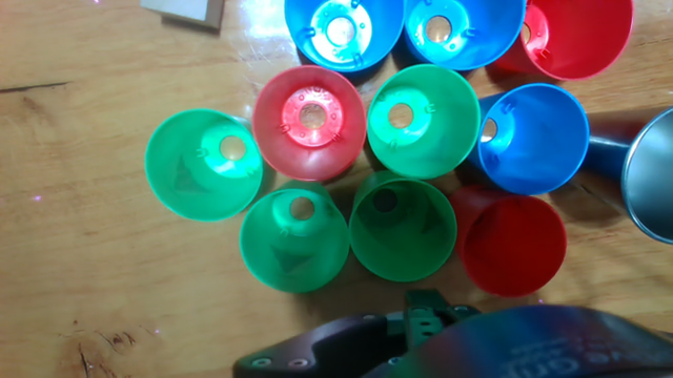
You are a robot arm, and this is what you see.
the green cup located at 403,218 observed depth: 420 millimetres
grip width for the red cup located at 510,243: 80 millimetres
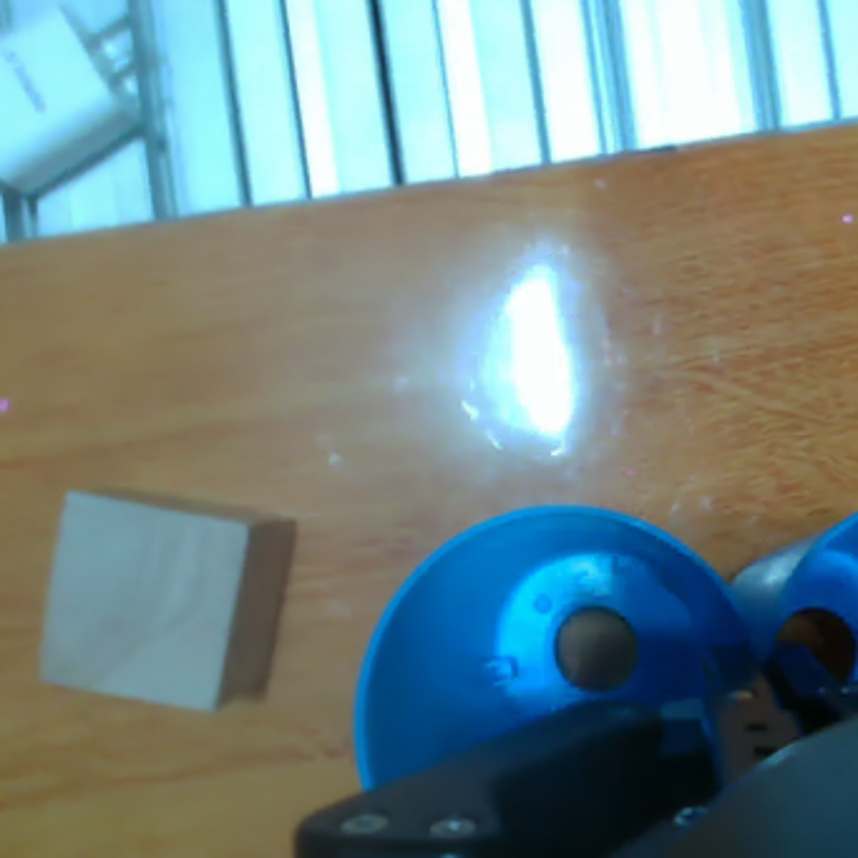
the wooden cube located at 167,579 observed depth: 289 millimetres
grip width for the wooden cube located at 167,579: 62 millimetres
